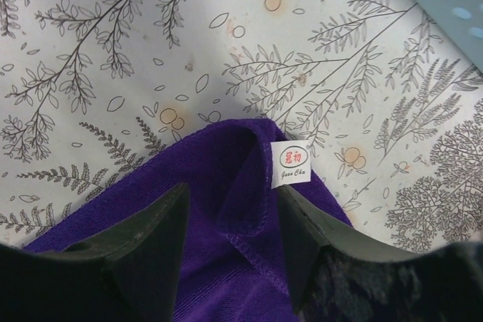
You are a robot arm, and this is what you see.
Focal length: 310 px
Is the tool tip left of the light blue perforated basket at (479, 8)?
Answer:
Yep.
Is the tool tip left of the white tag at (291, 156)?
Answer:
Yep.
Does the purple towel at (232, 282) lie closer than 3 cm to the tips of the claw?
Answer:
Nope.
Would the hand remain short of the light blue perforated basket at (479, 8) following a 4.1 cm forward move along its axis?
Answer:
Yep.
